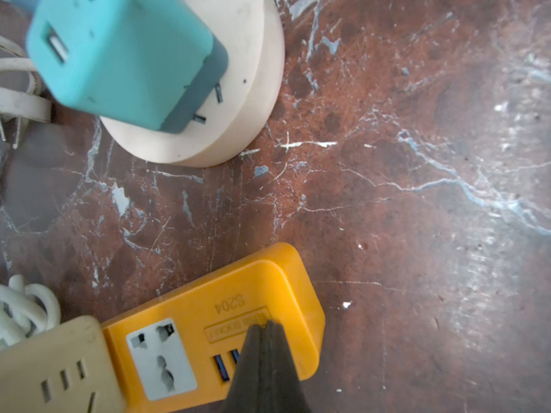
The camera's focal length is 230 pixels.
Measure how far the orange socket strip @ (x=260, y=286) and the teal adapter @ (x=124, y=61) are from each other. Give it in centimetres. Leave out the unit.
Answer: 8.2
Is the teal adapter @ (x=124, y=61) less than 5 cm away from where the picture was taken? Reply YES or NO.
Answer: NO
Distance of the point at (x=378, y=46) relative to the tabletop @ (x=403, y=214), in centimetres? Leave out the unit.
Answer: 7.0
I'd like the distance from the camera to the point at (x=378, y=46). Give it in centimetres. Leave out the unit.
Answer: 10.3
I want to know how far the tabletop @ (x=403, y=214) is from the camera. Give it in centimetres. Leave out the unit.
Answer: 10.7
From the camera, how far is the orange socket strip @ (x=260, y=286), in centimetres? Leave out the unit.
Answer: 9.3
Camera-to-point at (x=531, y=162) range, in centimetres? Leave out the unit.
Answer: 9.2
